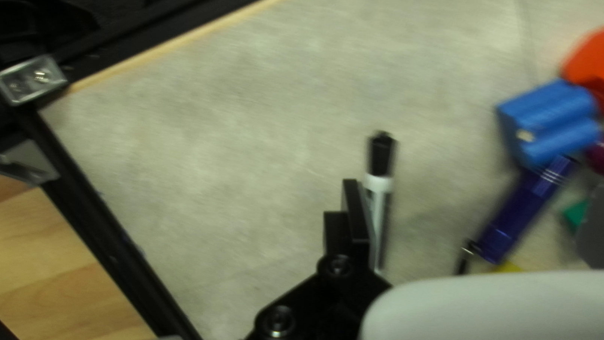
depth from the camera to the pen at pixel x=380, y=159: 26 cm.
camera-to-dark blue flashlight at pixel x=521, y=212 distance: 26 cm.
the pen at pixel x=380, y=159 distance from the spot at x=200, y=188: 13 cm.
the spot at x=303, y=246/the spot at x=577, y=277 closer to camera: The spot at x=577, y=277.
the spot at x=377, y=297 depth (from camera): 8 cm.
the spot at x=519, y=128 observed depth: 23 cm.
